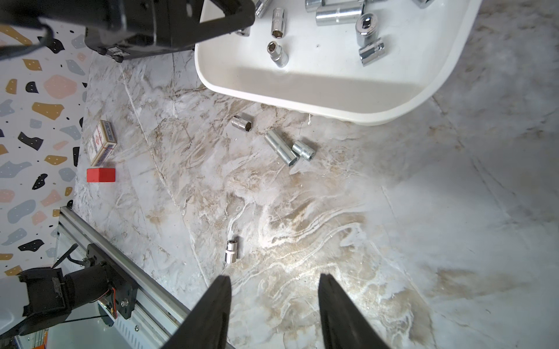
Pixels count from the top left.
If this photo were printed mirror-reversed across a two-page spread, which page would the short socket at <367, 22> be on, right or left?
left
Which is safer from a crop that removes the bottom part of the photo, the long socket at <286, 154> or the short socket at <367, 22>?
the short socket
